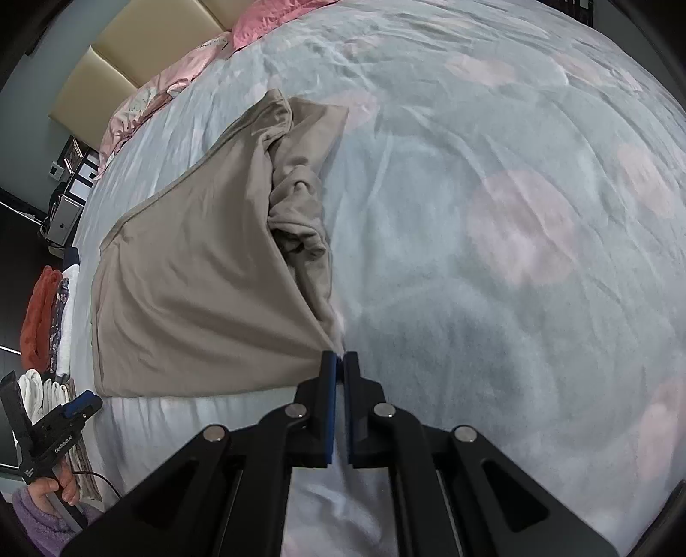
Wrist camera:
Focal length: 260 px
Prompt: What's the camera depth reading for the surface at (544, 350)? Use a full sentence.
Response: The camera's distance to the surface at (544, 350) comes out to 9.8cm.

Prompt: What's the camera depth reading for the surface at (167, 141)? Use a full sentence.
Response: The camera's distance to the surface at (167, 141) comes out to 37.3cm.

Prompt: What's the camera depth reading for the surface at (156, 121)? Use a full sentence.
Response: The camera's distance to the surface at (156, 121) comes out to 50.2cm.

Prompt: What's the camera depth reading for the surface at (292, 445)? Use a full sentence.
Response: The camera's distance to the surface at (292, 445) comes out to 6.6cm.

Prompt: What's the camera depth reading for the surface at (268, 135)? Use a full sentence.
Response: The camera's distance to the surface at (268, 135) comes out to 18.8cm.

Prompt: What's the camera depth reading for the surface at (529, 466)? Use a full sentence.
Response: The camera's distance to the surface at (529, 466) comes out to 8.3cm.

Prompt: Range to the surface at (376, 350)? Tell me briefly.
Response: The surface at (376, 350) lies at roughly 13.2cm from the camera.

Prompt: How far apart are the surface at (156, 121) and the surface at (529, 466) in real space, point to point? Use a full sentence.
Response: distance from the surface at (156, 121) to the surface at (529, 466) is roughly 94.5cm

